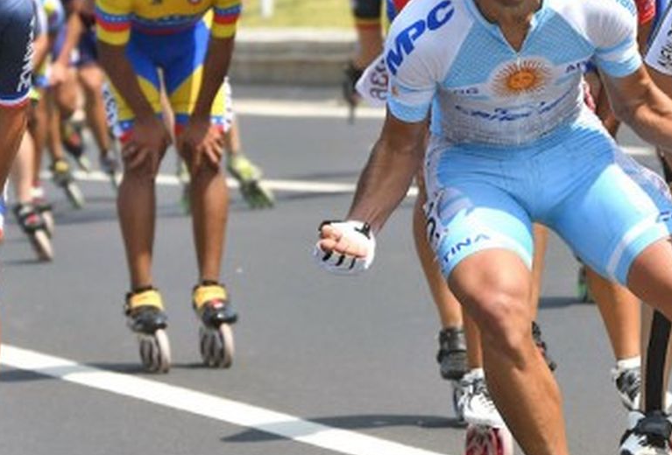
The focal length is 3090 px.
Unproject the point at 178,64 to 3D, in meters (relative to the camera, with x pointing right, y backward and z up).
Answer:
(-0.68, -13.30, 0.70)

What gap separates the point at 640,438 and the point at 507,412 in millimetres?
884

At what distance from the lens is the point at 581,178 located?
8242 mm

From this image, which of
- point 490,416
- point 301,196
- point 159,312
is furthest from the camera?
point 301,196

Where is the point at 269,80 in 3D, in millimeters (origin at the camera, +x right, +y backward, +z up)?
(-692, -32107, 1535)

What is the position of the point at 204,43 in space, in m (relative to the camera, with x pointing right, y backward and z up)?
(-0.57, -13.39, 0.80)

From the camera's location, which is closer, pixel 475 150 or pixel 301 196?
pixel 475 150

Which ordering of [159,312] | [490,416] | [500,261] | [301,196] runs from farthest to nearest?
[301,196] → [159,312] → [490,416] → [500,261]

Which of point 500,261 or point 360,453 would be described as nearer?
point 500,261

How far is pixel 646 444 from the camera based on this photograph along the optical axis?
8.60 meters

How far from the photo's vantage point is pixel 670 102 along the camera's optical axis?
8265 millimetres

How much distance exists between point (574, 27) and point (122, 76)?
5.09 meters

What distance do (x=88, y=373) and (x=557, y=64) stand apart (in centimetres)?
492

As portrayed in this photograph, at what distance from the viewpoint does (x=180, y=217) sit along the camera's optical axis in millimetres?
19017

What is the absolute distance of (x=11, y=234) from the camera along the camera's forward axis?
18779 mm

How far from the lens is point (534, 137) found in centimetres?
831

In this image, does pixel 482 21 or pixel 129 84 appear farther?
pixel 129 84

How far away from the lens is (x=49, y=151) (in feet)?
66.5

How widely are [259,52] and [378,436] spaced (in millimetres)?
21550

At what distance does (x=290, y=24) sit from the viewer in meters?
36.9

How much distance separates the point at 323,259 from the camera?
7.78 metres

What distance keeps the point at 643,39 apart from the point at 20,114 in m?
2.99

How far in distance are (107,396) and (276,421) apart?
3.67ft
